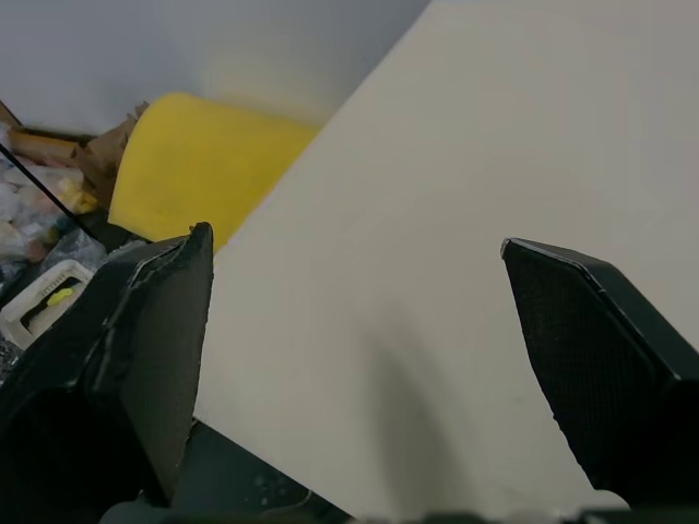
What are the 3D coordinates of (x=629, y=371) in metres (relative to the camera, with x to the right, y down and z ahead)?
(0.040, 0.016, 0.061)

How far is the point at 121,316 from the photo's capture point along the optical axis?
0.196 feet

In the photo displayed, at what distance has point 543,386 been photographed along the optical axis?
85mm

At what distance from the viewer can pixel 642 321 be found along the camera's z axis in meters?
0.062

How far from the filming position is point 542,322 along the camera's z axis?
0.279ft

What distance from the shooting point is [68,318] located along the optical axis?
0.063m

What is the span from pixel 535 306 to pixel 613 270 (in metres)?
0.018

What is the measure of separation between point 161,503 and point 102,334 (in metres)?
0.029

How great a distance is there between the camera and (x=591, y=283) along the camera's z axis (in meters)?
0.069

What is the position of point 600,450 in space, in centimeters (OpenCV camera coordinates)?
(4.0, 3.0, 6.8)

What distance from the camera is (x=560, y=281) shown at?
0.077 metres

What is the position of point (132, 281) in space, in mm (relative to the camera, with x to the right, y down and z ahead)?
(-33, 3, 65)

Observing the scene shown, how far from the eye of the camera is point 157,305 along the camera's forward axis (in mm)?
64

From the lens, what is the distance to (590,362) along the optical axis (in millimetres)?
69
